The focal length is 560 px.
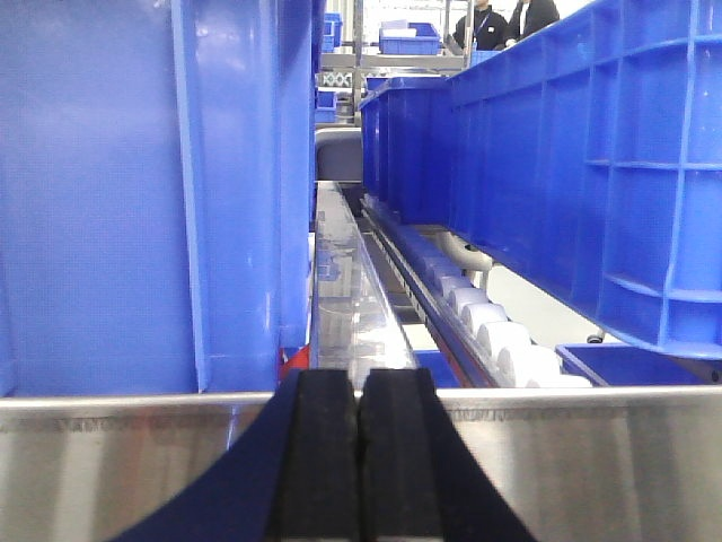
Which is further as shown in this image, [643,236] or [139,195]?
[643,236]

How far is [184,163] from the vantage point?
0.19m

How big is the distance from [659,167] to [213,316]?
0.20 metres

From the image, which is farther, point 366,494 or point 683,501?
point 683,501

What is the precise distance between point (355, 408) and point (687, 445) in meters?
0.13

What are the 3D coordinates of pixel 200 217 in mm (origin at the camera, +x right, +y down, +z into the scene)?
(-53, -11, 198)

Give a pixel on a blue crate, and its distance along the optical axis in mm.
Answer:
(588,169), 298 mm

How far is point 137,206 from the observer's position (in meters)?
0.19

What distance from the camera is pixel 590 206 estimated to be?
0.29 metres

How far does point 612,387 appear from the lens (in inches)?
6.90

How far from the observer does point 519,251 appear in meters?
0.40

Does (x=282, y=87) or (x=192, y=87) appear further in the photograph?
(x=282, y=87)

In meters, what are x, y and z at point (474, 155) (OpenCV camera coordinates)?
(0.120, -0.089, 0.540)

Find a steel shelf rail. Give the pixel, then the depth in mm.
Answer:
[135,464], 183 mm

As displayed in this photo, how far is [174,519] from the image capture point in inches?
2.66

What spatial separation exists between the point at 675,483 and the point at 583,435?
3.9cm

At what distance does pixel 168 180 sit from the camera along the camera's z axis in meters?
0.19

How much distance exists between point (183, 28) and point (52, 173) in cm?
6.6

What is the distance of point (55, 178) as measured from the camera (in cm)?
19.0
